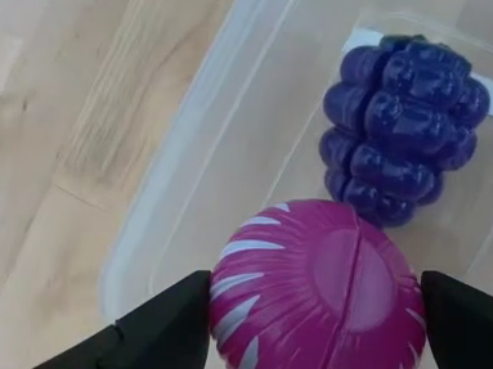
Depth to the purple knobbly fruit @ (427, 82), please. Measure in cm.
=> 11.4 cm
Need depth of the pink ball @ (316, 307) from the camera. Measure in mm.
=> 87 mm
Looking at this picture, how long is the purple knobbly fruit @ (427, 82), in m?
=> 0.022 m
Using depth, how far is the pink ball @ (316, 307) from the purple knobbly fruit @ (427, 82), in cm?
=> 7.0 cm
